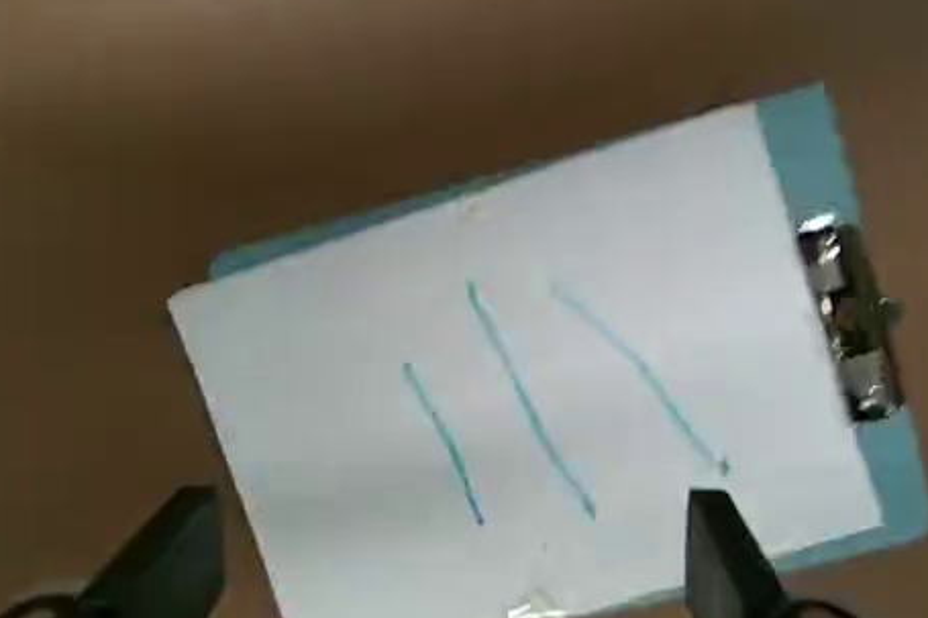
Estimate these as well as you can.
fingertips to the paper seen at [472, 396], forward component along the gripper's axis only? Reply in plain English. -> Projected onto the approach axis, the distance from the fingertips to the paper seen at [472, 396] comes to 22.8 centimeters.
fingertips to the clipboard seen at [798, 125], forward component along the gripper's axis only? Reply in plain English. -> Projected onto the approach axis, the distance from the fingertips to the clipboard seen at [798, 125] comes to 22.8 centimeters.
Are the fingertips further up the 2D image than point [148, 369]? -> No.
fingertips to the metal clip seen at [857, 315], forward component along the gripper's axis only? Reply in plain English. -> Projected onto the approach axis, the distance from the fingertips to the metal clip seen at [857, 315] comes to 21.7 centimeters.
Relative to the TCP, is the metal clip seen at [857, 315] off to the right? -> yes
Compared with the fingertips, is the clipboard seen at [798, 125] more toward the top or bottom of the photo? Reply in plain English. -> The clipboard seen at [798, 125] is nearer the top of the photo than the fingertips.
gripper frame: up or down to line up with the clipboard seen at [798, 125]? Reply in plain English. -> To aim directly at the clipboard seen at [798, 125], the end effector must shift, in its own frame, up.
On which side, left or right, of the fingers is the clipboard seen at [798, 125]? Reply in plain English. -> Relative to the gripper, the clipboard seen at [798, 125] is on the right.
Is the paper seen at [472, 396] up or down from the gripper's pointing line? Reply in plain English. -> To aim directly at the paper seen at [472, 396], the end effector must shift, in its own frame, down.
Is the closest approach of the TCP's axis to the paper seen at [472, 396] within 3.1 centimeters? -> no
